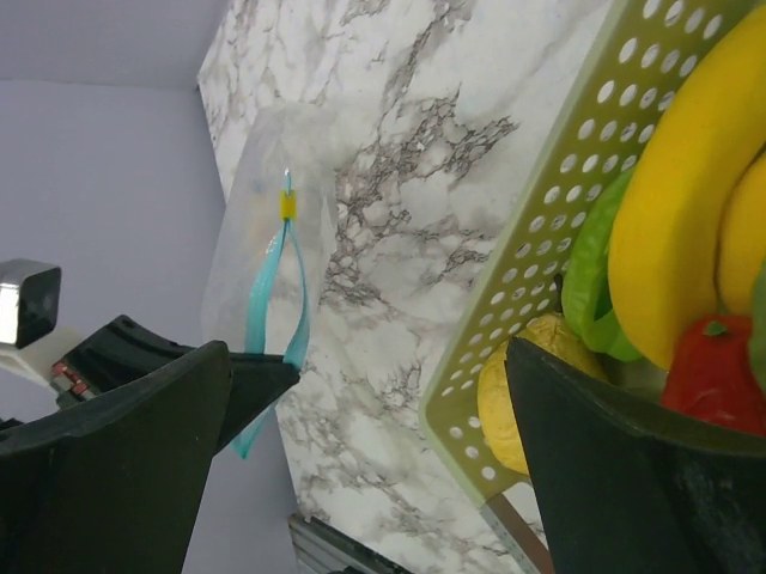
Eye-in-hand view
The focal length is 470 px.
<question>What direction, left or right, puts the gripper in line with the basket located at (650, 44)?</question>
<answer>Right.</answer>
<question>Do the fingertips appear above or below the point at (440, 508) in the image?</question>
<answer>Above.</answer>
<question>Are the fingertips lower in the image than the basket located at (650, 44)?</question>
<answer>Yes.</answer>
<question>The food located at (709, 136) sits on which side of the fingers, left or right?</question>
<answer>Right.</answer>
